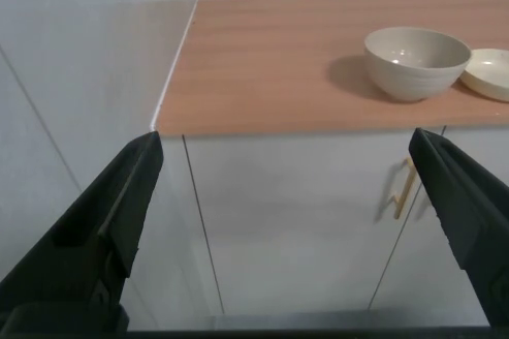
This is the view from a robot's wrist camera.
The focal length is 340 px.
Which way should a virtual pan shift the view, right or left, so that the brass handle drifts toward the centre? right
A hand reaching in from which edge of the photo is less likely to knock the brass handle, left or right? left
